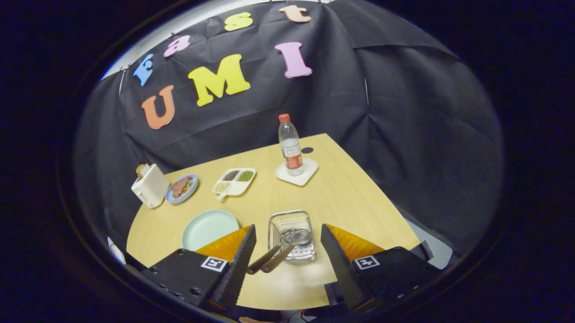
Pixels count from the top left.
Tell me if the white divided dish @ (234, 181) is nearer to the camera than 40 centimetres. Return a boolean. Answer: False
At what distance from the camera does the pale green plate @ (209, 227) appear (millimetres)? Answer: 340 millimetres.
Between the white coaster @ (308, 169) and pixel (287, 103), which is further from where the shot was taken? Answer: Pixel (287, 103).
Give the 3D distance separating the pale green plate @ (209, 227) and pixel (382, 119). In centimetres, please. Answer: 107.2 centimetres.
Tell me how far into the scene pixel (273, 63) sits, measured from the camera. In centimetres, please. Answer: 65.5 centimetres.
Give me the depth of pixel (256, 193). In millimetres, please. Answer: 468 millimetres.
